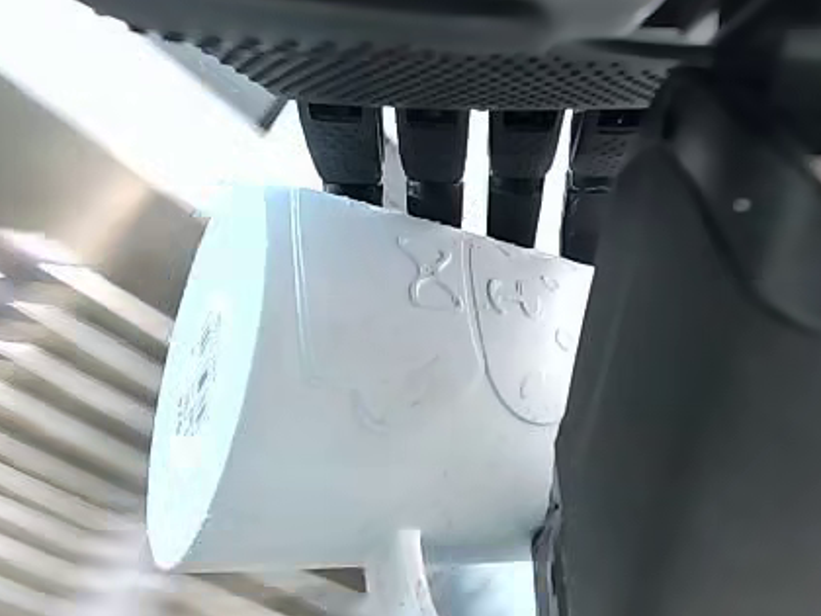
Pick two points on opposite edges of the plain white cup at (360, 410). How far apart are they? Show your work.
Actual size ≈ 5.7 cm
Endpoints: (330, 566), (399, 213)
Size in the image = √((399 - 330)² + (566 - 213)²) = 360 px
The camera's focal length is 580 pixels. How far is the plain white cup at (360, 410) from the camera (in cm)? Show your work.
Depth = focal length × actual size / size in the image = 580 × 5.7 / 360 = 9.2 cm
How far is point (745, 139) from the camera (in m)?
0.046
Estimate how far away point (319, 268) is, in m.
0.086
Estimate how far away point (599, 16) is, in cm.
5.1
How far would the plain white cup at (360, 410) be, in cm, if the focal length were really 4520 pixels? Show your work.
Depth = focal length × actual size / size in the image = 4520 × 5.7 / 360 = 71.6 cm
